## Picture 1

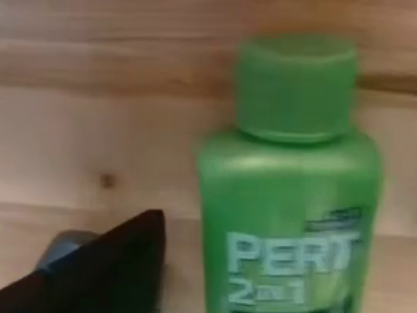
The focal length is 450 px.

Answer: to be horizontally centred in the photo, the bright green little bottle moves left.
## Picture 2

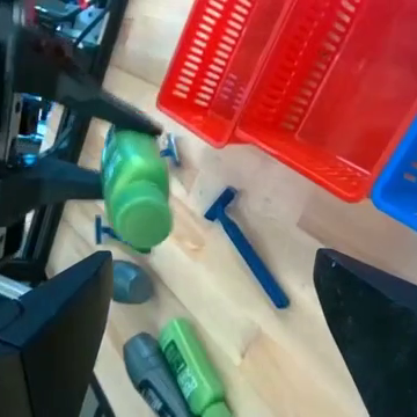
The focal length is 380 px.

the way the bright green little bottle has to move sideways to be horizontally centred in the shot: right.
